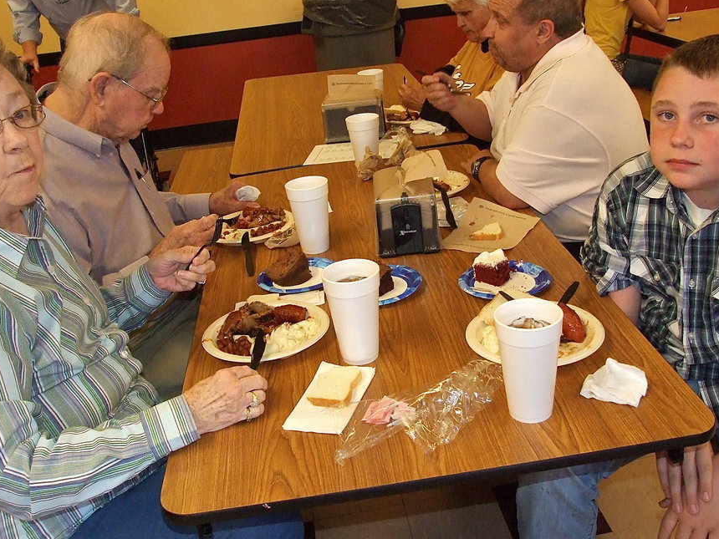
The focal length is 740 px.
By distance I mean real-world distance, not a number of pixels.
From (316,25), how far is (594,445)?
17.5 ft

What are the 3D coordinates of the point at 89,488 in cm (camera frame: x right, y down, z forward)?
(-45, 37, 128)

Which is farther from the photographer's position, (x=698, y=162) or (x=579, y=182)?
(x=579, y=182)

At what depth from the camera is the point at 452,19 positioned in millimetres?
6394

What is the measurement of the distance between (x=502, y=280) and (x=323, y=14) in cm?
472

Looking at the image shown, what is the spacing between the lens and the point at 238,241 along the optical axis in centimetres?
208

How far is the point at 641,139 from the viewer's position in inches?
89.5

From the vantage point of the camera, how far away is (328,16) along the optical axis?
5847 mm

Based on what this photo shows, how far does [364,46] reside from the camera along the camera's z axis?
5.91 meters

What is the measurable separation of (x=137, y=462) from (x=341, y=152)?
1.79m

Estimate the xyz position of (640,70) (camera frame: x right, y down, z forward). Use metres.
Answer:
(1.52, -1.08, 3.94)

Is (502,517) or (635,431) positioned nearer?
(635,431)

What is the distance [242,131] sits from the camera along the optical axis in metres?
3.33

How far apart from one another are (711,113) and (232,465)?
1.15 meters

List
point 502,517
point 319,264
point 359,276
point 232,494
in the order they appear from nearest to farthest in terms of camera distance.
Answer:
1. point 232,494
2. point 359,276
3. point 319,264
4. point 502,517

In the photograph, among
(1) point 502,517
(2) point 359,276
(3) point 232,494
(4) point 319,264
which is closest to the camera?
(3) point 232,494

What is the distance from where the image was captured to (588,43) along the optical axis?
7.64 feet

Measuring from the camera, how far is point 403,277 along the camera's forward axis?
175 centimetres

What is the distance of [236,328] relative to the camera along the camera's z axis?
156 centimetres

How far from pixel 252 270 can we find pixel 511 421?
89 cm

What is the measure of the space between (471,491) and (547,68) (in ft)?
4.47

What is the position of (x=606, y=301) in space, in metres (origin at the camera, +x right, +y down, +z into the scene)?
(0.52, 0.07, 1.54)
